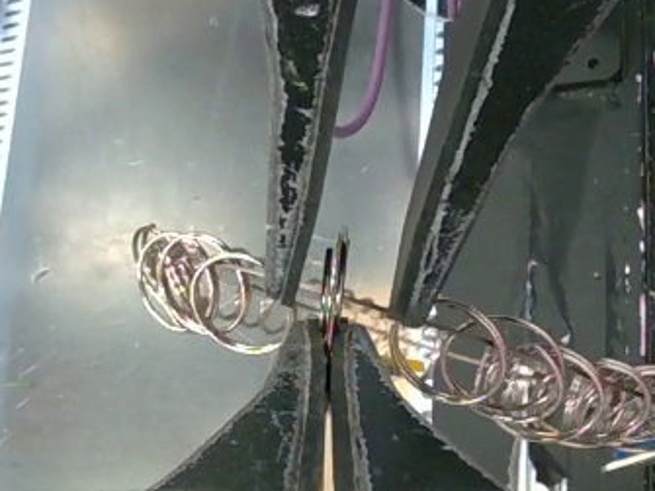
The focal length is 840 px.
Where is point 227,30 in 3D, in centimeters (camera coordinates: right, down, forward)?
(-6.9, -15.0, 58.9)

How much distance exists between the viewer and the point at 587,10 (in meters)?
0.097

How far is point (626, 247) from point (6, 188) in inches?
17.97

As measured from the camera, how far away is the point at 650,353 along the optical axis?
431 millimetres

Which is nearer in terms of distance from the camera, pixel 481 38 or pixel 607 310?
pixel 481 38

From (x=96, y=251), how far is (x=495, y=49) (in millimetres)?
531

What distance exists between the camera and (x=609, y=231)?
1.472ft

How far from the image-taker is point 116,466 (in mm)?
556

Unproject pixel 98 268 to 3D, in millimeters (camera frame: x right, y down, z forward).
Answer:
(-160, 16, 595)

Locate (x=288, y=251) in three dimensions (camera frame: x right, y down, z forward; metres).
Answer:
(-0.006, 0.001, 0.125)

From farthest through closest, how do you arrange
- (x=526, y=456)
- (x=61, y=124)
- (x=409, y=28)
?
(x=61, y=124) → (x=409, y=28) → (x=526, y=456)

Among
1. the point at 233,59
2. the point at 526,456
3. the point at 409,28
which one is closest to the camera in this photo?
the point at 526,456

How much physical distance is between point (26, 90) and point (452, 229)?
61.2cm

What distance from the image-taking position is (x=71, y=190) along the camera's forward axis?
2.035ft

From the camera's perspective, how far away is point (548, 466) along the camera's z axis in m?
0.436

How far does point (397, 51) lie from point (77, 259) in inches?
10.64

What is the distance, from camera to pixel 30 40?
672mm

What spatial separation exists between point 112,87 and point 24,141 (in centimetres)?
8.8

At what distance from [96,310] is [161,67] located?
179mm

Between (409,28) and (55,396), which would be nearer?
(409,28)

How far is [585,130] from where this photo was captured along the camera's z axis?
1.525 ft

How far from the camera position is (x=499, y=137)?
10.9cm

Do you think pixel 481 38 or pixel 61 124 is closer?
pixel 481 38
